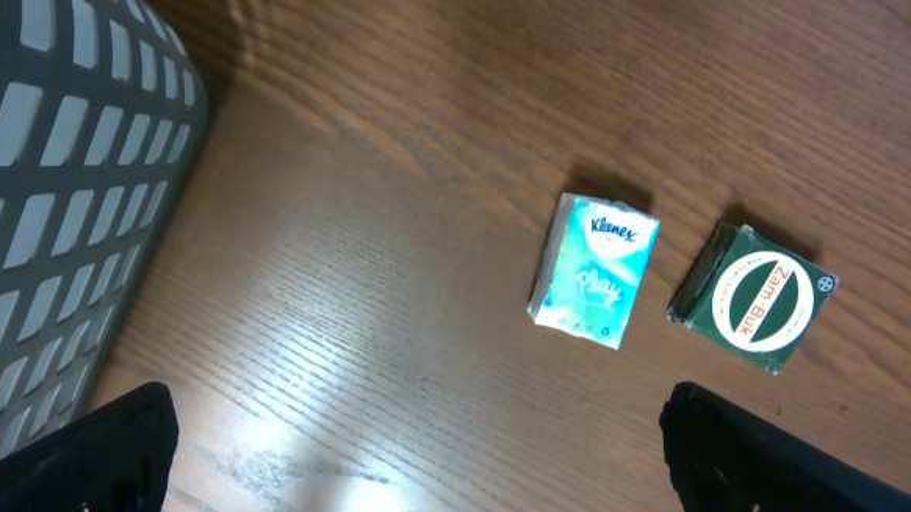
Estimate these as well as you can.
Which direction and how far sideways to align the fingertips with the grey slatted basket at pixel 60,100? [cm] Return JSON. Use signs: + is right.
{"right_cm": -10.7}
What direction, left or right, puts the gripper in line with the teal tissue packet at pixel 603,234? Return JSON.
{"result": "right"}
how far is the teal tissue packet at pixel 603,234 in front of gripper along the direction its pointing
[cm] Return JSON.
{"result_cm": 17.5}
